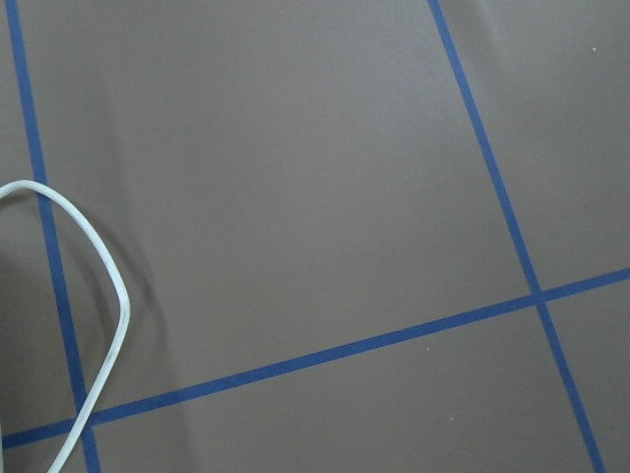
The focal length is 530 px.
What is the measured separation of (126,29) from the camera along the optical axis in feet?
1.621

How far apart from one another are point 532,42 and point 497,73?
0.055m

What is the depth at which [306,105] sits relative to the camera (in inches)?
19.75

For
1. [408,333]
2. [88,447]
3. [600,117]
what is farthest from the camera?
[600,117]

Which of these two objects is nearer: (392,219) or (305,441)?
(305,441)

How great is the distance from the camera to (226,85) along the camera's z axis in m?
0.495

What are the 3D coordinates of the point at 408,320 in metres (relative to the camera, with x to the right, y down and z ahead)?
(0.082, 0.074, 0.468)

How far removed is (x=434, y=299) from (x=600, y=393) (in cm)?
17.0

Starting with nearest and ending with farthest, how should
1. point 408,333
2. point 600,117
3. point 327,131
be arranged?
point 408,333 < point 327,131 < point 600,117

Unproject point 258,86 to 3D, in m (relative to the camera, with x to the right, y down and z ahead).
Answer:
(-0.053, -0.140, 0.499)

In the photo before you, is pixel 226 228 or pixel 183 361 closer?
pixel 183 361

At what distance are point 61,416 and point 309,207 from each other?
266 millimetres

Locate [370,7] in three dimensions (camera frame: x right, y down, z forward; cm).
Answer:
(5.5, -22.8, 53.6)

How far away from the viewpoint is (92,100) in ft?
1.553

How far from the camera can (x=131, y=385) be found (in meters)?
0.423

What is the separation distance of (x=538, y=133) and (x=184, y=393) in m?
0.411

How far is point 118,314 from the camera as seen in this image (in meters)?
0.435

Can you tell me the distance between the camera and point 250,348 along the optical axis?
0.443 meters

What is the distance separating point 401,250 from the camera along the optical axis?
48.2 cm

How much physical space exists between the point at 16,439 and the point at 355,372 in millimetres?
274

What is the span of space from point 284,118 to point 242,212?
9.9cm

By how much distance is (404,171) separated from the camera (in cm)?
50.0

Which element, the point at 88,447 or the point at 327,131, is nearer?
the point at 88,447
